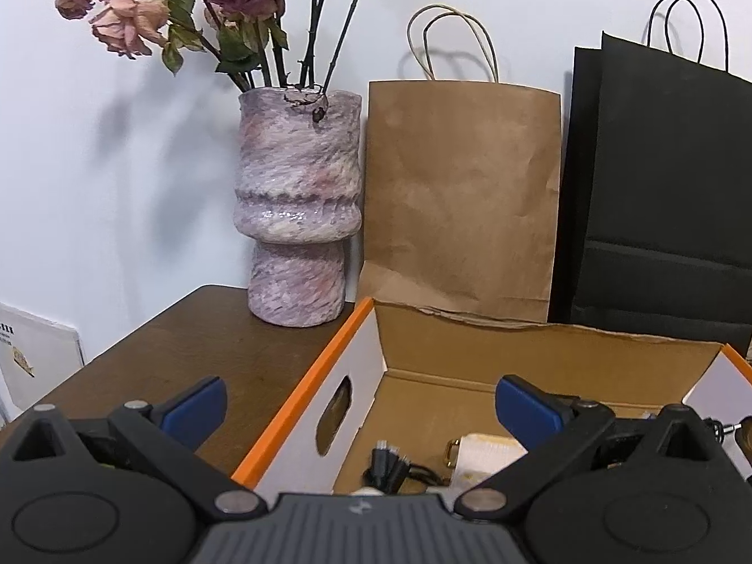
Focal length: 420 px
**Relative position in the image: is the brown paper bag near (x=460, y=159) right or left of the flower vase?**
Right

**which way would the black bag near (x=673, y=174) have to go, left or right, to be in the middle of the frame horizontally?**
Left

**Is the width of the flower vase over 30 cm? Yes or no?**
No

